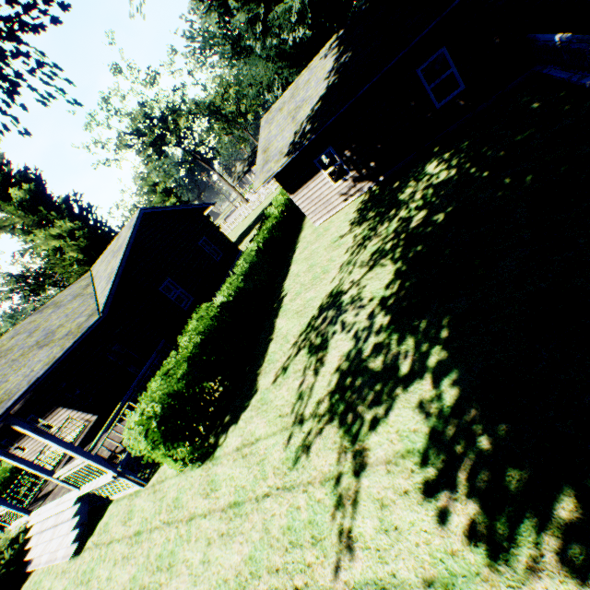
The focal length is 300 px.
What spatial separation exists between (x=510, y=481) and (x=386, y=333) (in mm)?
3391

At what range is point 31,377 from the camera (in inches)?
329

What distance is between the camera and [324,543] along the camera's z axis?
14.3 feet

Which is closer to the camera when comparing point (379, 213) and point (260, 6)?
point (379, 213)

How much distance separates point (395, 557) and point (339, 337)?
448 cm

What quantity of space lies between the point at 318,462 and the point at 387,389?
185 cm

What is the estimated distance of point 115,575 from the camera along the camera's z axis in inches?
289

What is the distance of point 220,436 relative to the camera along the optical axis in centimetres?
834

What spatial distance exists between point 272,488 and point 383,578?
2661 mm

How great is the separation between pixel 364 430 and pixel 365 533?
146cm

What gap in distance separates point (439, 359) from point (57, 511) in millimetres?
13879

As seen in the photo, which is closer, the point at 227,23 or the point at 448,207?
the point at 448,207

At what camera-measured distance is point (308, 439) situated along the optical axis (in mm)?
5977

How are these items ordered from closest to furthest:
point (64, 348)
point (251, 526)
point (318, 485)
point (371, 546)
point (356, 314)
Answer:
point (371, 546)
point (318, 485)
point (251, 526)
point (356, 314)
point (64, 348)

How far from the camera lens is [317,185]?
14367mm

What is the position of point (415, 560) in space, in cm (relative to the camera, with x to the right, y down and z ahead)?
(143, 315, 351)

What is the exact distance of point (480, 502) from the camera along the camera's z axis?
3445mm

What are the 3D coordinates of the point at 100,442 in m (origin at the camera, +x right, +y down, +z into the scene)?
(-8.39, 6.37, 12.70)

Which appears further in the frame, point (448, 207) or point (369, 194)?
point (369, 194)

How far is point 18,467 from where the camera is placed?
22438 mm

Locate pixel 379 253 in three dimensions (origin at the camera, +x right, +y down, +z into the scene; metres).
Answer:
(2.61, -1.27, 9.12)

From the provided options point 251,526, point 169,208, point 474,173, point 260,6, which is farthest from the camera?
point 260,6

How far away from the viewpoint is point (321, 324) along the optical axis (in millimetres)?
8656
